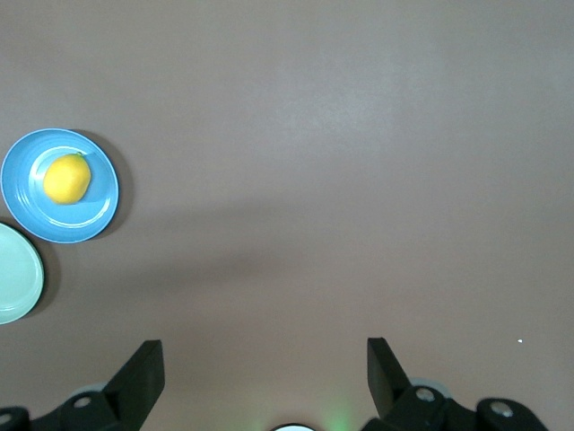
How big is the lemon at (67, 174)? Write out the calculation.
True span ≈ 7.9 cm
Edges: (67, 154), (67, 203)
Apparent span = 203 − 154 = 49 px
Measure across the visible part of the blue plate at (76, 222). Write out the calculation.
True span ≈ 19.8 cm
Edges: (16, 142), (102, 228)
Apparent span = √((102 − 16)² + (228 − 142)²) = 122 px
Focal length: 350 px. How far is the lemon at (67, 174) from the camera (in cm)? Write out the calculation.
Distance from the camera = focal length × true span ÷ apparent span = 350 × 7.9 ÷ 49 = 56.4 cm
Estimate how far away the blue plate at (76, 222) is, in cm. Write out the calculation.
Distance from the camera = focal length × true span ÷ apparent span = 350 × 19.8 ÷ 122 = 56.8 cm
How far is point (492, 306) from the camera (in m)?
0.673
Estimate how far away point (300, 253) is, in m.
0.646
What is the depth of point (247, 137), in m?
0.605
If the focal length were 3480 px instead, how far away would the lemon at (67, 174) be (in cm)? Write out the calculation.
Distance from the camera = focal length × true span ÷ apparent span = 3480 × 7.9 ÷ 49 = 561.1 cm
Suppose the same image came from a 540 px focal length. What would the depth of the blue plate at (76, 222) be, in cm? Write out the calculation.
Distance from the camera = focal length × true span ÷ apparent span = 540 × 19.8 ÷ 122 = 87.6 cm
